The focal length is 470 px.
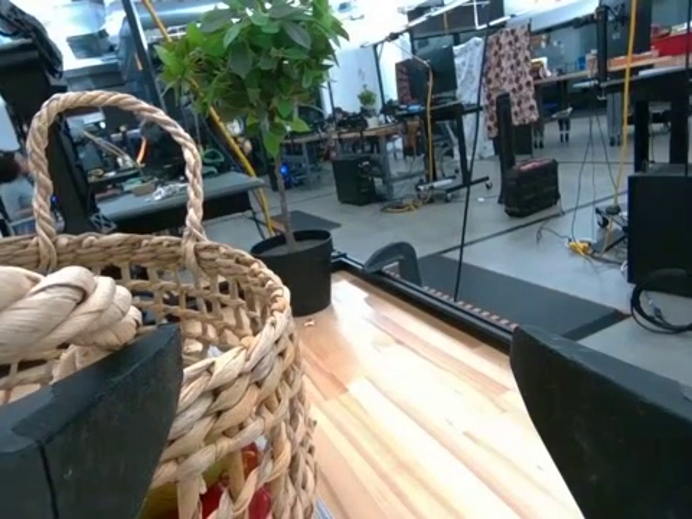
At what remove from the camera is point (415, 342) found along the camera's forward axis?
52.2 centimetres

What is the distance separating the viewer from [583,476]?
88 millimetres

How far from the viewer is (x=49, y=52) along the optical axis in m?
0.601

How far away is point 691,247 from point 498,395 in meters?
2.541

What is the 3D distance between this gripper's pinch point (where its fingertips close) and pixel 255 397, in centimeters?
8.4

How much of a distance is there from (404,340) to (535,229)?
387.6cm

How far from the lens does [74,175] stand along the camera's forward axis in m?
0.614

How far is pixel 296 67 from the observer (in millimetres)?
562

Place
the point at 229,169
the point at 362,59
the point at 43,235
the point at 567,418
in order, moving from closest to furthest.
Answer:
the point at 567,418 < the point at 43,235 < the point at 229,169 < the point at 362,59

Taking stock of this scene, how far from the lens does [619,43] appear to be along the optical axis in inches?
126.44

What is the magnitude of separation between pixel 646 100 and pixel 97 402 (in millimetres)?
3659

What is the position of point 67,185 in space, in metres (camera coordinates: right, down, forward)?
(-0.379, -0.101, 0.609)

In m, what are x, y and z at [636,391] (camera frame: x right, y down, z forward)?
(0.045, 0.021, 0.076)

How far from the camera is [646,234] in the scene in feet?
8.378

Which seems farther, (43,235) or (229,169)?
(229,169)

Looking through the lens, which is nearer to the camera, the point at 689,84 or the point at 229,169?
the point at 229,169

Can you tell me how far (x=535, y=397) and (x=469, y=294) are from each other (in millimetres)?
2987

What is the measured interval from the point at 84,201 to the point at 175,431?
0.579m

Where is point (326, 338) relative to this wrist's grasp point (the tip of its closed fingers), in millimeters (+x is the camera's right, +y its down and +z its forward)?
(-27, 76, 462)

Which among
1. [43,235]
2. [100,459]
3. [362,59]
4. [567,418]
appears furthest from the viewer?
[362,59]

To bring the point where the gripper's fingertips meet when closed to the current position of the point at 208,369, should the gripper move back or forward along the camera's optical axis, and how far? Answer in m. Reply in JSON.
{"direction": "forward", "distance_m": 0.058}

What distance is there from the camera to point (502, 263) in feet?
11.296

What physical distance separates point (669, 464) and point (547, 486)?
27.5 cm

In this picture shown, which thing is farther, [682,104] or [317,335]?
[682,104]

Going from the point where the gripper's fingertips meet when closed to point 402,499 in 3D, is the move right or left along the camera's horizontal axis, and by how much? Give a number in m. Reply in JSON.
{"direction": "right", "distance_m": 0.035}

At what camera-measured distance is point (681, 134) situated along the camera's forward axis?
3.017 meters

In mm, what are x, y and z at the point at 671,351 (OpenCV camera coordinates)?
(1369, 387, 2069)
